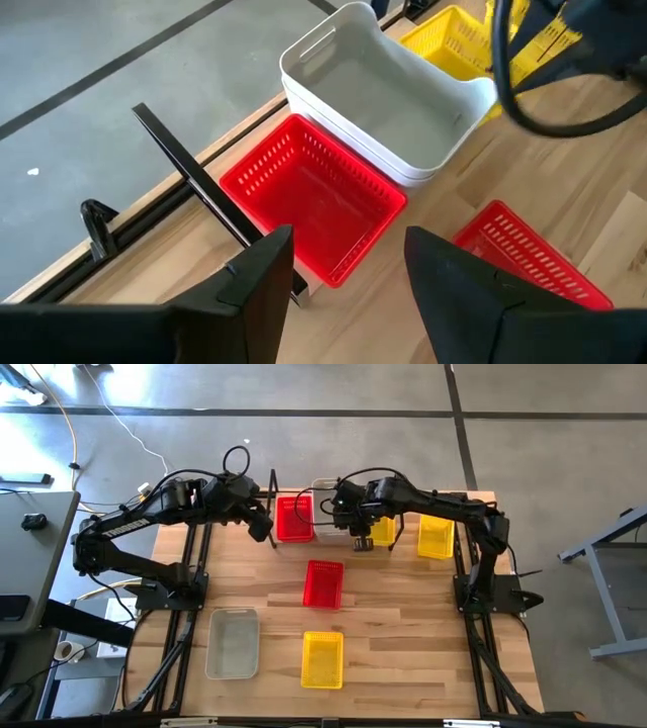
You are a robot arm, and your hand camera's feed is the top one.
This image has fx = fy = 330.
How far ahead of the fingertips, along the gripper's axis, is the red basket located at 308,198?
About 0.29 meters, forward only.
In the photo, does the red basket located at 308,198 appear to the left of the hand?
yes
